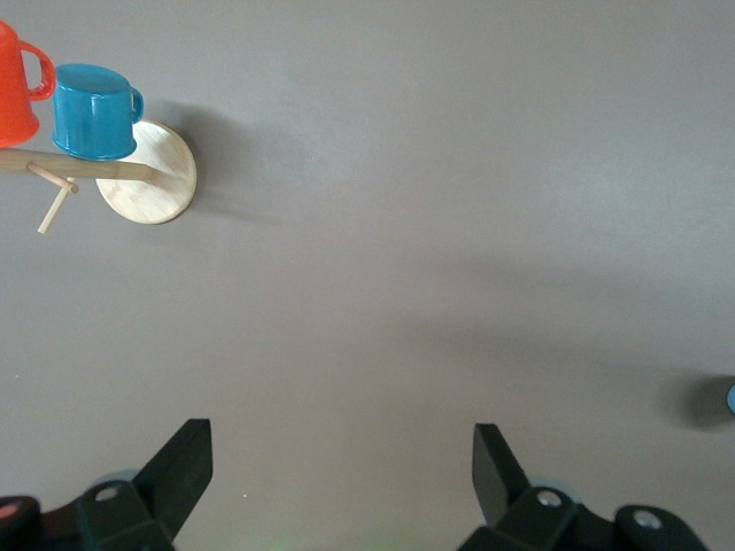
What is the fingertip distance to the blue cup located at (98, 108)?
Distance from the claw tips to the blue cup located at (98, 108) is estimated at 16.4 inches.
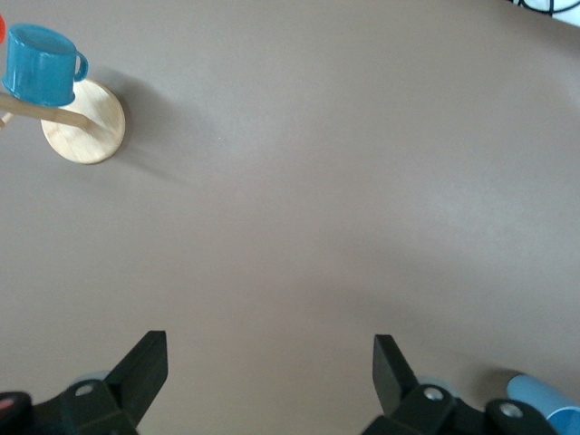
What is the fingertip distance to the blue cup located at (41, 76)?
Distance from the claw tips to the blue cup located at (41, 76) is estimated at 17.4 inches.
